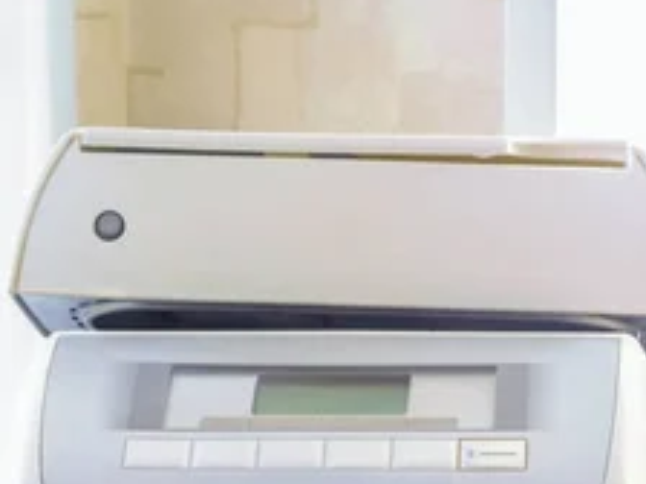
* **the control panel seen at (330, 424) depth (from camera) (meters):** 1.090
